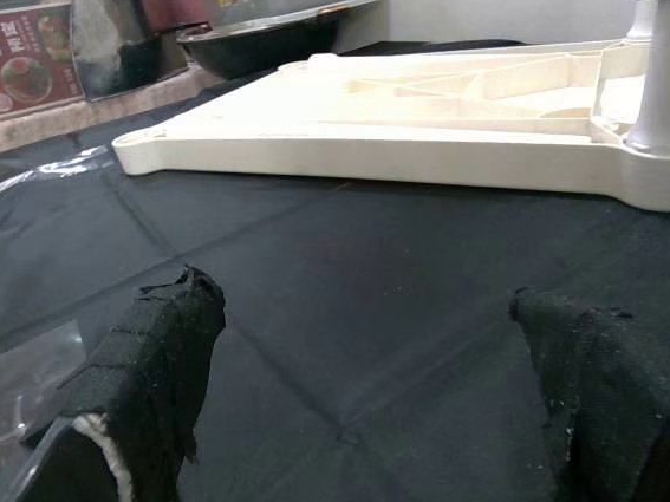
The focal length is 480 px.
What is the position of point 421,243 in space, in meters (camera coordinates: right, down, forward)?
(0.052, -0.005, 0.293)

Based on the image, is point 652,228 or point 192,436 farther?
point 652,228

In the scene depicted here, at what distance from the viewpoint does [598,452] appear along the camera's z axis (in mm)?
74

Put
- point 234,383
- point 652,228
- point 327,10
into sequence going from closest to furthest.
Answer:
point 234,383, point 652,228, point 327,10

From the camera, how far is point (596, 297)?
221mm

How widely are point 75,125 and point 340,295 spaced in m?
0.92

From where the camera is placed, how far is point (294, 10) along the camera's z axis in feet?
2.72

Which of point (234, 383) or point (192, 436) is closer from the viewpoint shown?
point (192, 436)

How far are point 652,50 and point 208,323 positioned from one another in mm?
281

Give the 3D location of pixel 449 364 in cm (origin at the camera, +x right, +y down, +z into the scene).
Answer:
(4.8, 4.7, 20.2)

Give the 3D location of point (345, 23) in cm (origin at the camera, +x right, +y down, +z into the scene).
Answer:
(2.1, -44.3, 92.3)

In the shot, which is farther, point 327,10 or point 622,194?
point 327,10

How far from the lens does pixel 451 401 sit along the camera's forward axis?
0.607ft

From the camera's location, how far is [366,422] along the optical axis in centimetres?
18.4

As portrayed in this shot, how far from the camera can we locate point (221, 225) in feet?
1.20

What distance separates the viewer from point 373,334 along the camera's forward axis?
22.9cm

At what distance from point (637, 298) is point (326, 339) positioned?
14.2 cm

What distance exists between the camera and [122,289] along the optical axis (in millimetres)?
308

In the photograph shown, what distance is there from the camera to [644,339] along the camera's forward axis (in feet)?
0.24

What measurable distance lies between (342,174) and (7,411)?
0.26 metres

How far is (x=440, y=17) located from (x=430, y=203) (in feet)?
2.15

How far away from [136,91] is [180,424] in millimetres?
1078

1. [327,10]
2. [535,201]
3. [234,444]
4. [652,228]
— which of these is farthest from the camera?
[327,10]
